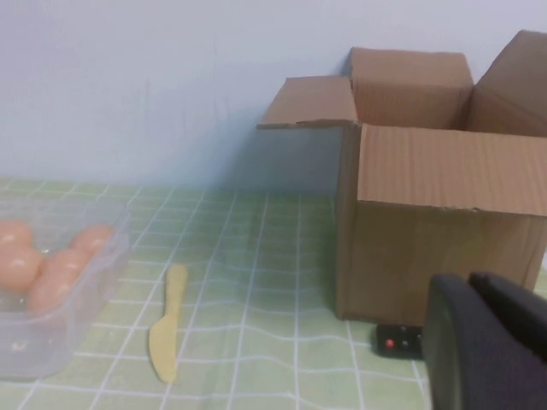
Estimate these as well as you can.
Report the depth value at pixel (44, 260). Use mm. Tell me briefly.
It's about 482 millimetres away.

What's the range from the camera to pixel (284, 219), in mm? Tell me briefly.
About 685 millimetres.

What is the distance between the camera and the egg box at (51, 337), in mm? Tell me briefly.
Approximately 382 millimetres.

